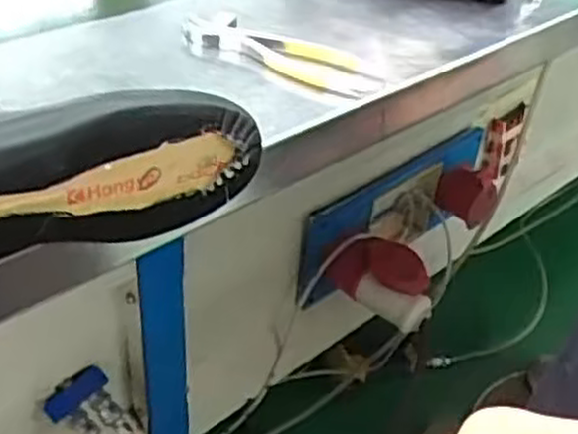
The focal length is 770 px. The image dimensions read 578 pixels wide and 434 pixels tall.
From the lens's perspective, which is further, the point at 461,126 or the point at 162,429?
the point at 461,126

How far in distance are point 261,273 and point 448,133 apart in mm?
352

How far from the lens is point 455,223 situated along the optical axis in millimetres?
1142

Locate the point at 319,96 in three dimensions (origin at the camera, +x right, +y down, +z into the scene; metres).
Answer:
(0.025, -0.099, 0.639)

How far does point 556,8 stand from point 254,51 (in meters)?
0.361

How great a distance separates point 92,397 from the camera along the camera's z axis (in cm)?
79.3

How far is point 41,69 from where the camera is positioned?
638 millimetres

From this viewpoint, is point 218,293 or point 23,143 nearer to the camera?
point 23,143

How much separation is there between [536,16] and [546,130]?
53.4 centimetres

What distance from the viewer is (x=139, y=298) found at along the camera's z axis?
0.792m

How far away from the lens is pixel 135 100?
1.416 ft

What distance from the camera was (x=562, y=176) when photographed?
1442 mm

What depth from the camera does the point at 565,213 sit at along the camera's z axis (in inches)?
60.79

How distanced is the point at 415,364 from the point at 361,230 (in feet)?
1.406

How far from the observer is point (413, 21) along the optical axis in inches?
30.62

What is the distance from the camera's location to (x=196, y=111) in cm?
44.7

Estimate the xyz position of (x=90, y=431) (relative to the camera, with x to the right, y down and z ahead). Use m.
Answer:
(-0.204, 0.221, 0.795)

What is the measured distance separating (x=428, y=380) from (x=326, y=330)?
1.099 ft

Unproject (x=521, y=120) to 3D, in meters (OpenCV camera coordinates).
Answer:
(0.370, -0.153, 1.216)

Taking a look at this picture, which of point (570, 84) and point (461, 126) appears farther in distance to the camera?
point (570, 84)

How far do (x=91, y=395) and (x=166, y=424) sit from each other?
0.501ft

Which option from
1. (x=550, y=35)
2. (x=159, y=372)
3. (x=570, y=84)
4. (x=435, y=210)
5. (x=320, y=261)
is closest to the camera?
(x=550, y=35)

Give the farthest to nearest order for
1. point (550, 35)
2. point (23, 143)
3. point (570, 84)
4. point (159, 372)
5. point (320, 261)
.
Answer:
point (570, 84) → point (320, 261) → point (159, 372) → point (550, 35) → point (23, 143)
